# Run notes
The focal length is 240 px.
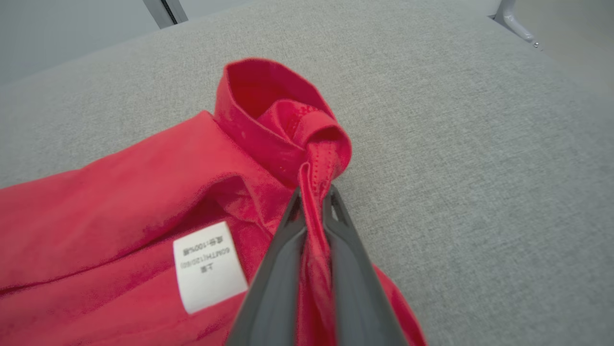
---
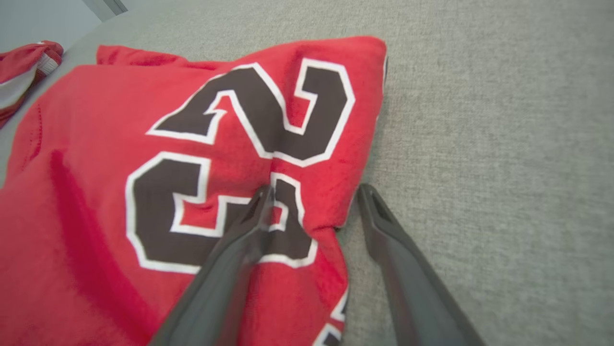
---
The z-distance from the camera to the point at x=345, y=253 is 92 millimetres.
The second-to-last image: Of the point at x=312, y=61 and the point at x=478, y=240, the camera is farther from the point at x=312, y=61.
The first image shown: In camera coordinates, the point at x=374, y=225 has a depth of 125 millimetres.
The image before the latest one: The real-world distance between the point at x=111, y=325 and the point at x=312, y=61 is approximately 212 millimetres.
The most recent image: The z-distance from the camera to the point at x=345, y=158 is 85 millimetres.
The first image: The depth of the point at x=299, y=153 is 98 millimetres.
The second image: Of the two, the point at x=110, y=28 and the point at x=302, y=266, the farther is the point at x=110, y=28.
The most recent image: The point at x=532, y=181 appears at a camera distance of 84 millimetres.
